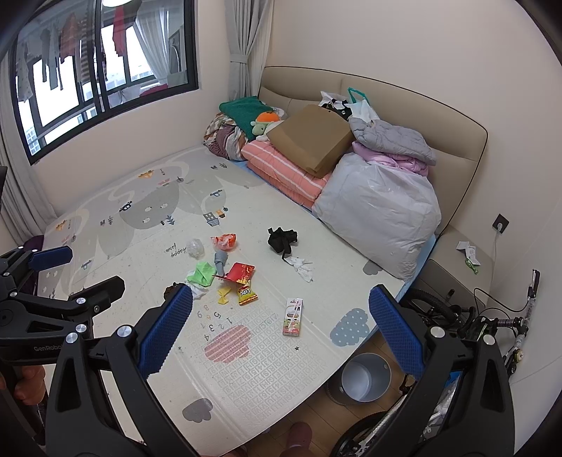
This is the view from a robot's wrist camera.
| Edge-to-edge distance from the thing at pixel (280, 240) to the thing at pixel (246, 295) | 16 centimeters |
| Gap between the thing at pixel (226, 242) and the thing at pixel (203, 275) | 8 centimeters |
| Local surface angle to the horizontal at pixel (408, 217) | 54° |
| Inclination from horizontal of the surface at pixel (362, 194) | 65° |
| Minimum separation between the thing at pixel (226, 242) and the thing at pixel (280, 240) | 13 centimeters |
